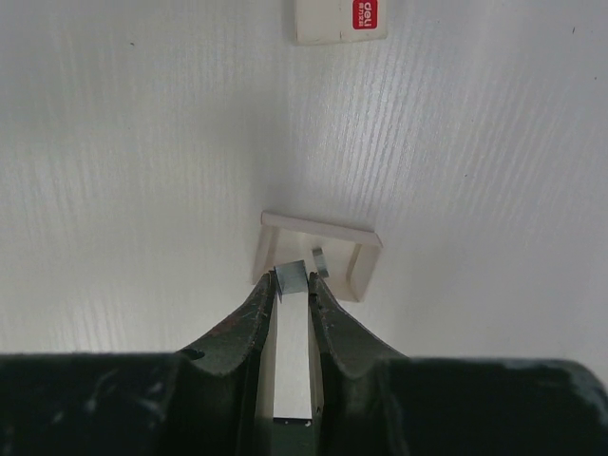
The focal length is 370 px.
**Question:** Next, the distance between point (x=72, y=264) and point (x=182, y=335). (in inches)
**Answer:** 2.5

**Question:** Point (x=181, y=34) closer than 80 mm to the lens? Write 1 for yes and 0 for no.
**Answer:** 0

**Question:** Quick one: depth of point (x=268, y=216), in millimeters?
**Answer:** 164

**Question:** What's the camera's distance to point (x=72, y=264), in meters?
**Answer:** 0.171

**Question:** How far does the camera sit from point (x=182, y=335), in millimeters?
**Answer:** 192

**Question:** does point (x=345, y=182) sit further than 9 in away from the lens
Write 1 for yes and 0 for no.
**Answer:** 0

